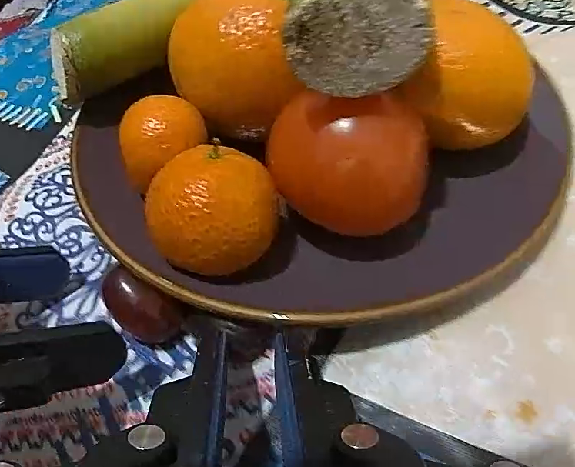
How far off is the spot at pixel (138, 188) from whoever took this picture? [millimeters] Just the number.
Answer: 151
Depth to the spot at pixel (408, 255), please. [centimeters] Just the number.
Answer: 13.9
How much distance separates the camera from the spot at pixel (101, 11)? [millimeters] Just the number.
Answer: 165
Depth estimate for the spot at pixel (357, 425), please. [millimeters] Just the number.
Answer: 84
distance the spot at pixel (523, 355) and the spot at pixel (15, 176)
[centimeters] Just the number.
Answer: 22.6
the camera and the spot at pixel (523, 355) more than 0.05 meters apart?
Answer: Yes.
